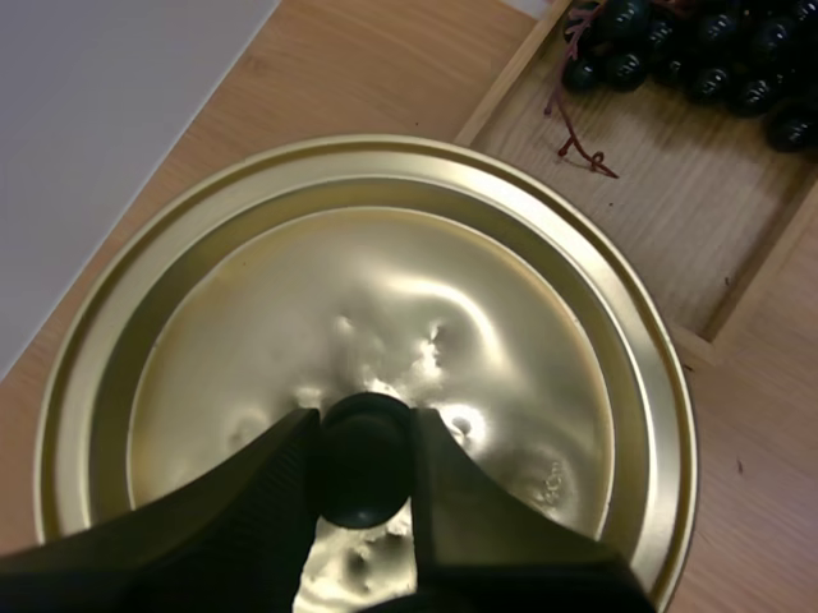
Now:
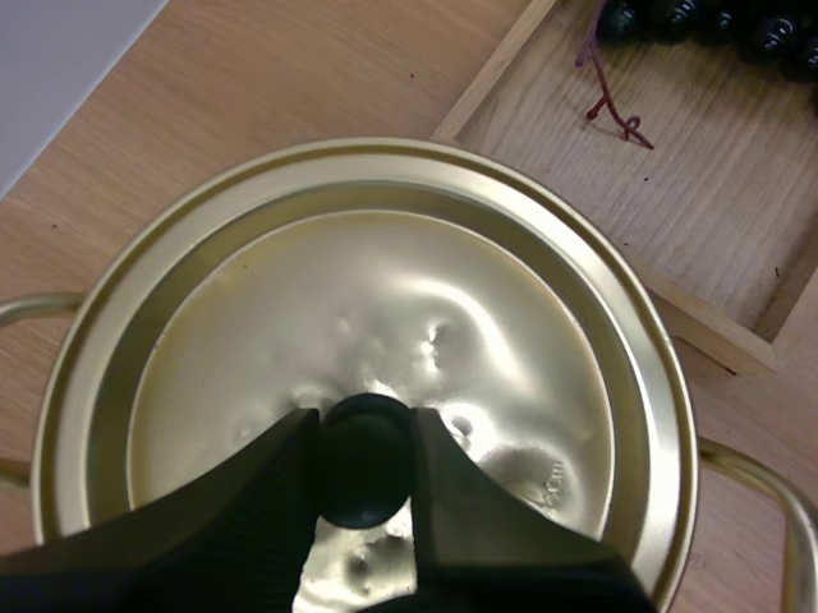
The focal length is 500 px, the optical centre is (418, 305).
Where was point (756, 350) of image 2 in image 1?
[696, 348]
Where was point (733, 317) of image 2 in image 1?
[681, 321]
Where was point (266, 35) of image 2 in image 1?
[300, 97]
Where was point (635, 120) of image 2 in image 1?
[600, 155]
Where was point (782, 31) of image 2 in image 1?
[718, 78]
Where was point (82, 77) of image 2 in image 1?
[163, 139]
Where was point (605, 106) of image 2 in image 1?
[572, 145]
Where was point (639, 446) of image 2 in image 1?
moved
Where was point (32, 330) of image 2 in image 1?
hidden
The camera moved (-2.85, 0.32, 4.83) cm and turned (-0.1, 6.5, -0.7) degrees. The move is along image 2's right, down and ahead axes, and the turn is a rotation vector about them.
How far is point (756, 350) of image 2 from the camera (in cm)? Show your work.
Match in image 1: (696, 348)
Lens distortion: small
Corrected for the turn = (696, 348) rotated by (0.1, -6.5, 0.7) degrees = (625, 348)
Parallax in x = 625 - 756 = -131 px
Pixels from centre = 625 - 418 = 207 px
Depth = (focal length * move right - pixels from centre * move ahead) / parallax = (500 * (-2.85) - 207 * 4.83) / (-131) = (-1425 - 999.81) / (-131) = -2424.81 / (-131) = 18.5 cm
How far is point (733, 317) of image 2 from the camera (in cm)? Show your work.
Match in image 1: (681, 321)
Lens distortion: small
Corrected for the turn = (681, 321) rotated by (0.1, -6.5, 0.7) degrees = (612, 322)
Parallax in x = 612 - 733 = -121 px
Pixels from centre = 612 - 418 = 194 px
Depth = (focal length * move right - pixels from centre * move ahead) / parallax = (500 * (-2.85) - 194 * 4.83) / (-121) = (-1425 - 937.02) / (-121) = -2362.02 / (-121) = 19.5 cm
